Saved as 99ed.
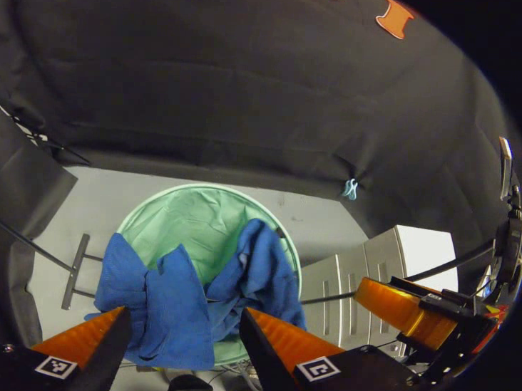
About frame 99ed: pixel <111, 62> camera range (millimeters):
423
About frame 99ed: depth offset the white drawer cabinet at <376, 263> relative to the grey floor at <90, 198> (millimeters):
-181
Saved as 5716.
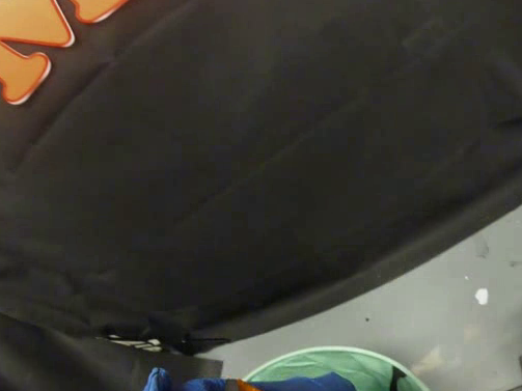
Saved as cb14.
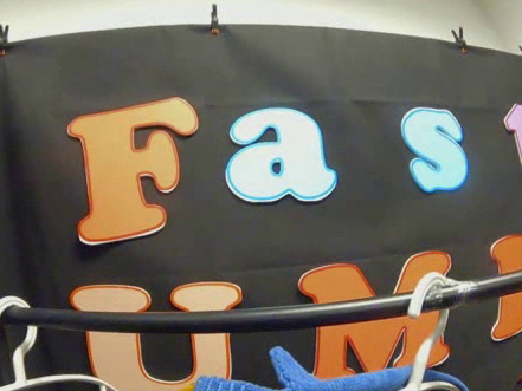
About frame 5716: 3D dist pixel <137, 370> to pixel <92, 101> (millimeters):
1004
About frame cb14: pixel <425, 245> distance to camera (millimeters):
761
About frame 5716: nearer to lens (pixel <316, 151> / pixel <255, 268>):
pixel <316, 151>
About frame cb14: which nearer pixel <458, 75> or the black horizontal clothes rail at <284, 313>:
black horizontal clothes rail at <284, 313>
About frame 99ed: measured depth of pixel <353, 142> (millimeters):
929
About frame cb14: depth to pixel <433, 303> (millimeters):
220
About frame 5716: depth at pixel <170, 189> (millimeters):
722
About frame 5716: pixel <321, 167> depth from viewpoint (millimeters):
779
